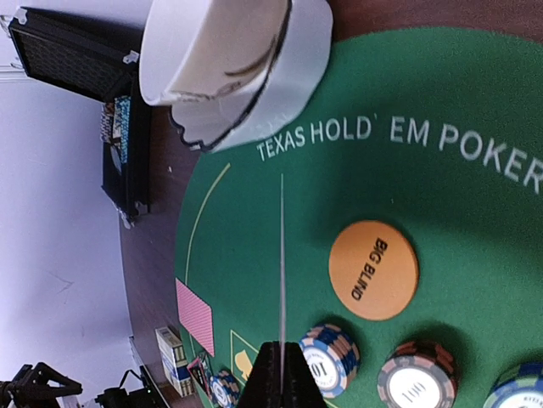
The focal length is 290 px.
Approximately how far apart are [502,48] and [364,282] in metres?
0.12

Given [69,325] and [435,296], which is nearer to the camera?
[435,296]

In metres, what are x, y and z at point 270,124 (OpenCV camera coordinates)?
(-0.003, -0.042, 0.153)

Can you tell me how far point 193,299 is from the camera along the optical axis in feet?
0.96

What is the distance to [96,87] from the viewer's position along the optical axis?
0.49m

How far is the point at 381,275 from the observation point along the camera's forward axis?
0.408 ft

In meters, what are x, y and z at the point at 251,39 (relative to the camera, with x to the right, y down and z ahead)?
(-0.011, -0.071, 0.113)

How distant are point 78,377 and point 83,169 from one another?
62.7cm

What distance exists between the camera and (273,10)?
4.22 inches

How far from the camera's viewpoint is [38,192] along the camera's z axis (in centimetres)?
51.3

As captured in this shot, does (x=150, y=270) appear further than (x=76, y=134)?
No

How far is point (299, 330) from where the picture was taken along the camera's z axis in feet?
0.57

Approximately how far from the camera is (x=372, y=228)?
12.8 centimetres

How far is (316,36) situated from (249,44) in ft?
0.12

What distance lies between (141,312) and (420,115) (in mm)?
607

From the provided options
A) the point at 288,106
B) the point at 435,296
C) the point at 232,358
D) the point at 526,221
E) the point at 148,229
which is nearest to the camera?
the point at 526,221

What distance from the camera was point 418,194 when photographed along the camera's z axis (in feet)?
0.37

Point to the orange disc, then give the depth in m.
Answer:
[373, 269], 0.127 m
